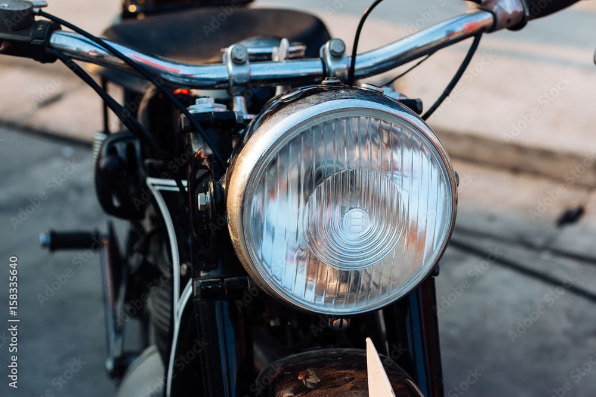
**Please report the distance between the lens and the black cable at column 143, row 73. (in centimetres)**
The depth is 76.8cm.

**Along the optical axis, what's the offset from the headlight housing at column 340, row 199 to the chrome handlebar at column 282, row 68 (centimetres)?**
Roughly 12.0cm farther from the camera.

**how far away is the black leather seat at column 214, row 32 from the camera in this shot
(in centimetres)**
Depth: 117.4cm.

**Not the pixel distance, the real one: how far is the chrome handlebar at column 282, row 68 from the headlight housing at column 340, row 199 (centimetres)?**
roughly 17.9cm

**need distance the black leather seat at column 214, row 32 to the black cable at column 143, row 73
(in centimetres)**
The distance is about 42.3cm.

